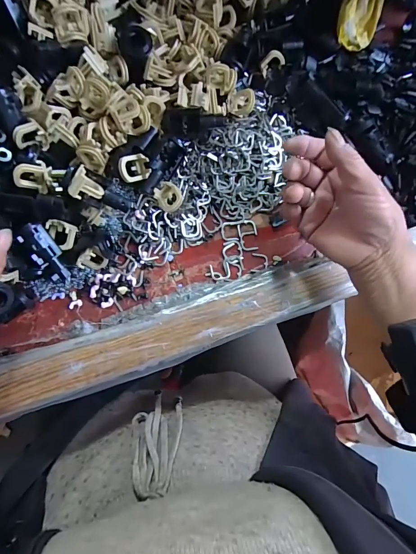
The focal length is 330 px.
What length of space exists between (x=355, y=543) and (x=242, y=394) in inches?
9.07

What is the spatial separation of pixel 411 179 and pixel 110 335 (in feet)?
1.091

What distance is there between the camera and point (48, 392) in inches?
10.85

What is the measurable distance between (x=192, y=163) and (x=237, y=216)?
0.067 meters

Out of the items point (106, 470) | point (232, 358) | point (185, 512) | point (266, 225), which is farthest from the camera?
point (232, 358)

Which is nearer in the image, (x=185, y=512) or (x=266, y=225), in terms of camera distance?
(x=185, y=512)

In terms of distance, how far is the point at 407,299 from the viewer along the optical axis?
253 millimetres

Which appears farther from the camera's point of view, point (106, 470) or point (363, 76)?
point (363, 76)

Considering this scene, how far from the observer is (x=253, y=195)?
1.088 ft

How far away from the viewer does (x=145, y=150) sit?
29.7 centimetres

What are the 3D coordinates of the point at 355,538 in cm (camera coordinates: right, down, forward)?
(6.3, 11.1, 14.1)

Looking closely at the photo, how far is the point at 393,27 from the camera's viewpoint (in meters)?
0.379

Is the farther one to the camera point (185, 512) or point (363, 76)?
point (363, 76)

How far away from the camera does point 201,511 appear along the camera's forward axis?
16.5 centimetres

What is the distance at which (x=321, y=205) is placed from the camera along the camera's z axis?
0.927ft

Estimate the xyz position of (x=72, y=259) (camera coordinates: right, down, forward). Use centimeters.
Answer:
(-11.8, -1.5, 28.9)

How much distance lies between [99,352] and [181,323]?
0.242 feet

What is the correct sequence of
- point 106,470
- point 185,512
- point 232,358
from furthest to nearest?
point 232,358 → point 106,470 → point 185,512

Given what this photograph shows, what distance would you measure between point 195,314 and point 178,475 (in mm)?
127

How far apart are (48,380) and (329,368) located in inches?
19.99

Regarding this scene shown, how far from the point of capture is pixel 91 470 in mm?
270

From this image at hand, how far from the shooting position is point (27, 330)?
0.296 meters

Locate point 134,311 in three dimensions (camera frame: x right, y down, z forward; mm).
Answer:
(-68, 32, 308)
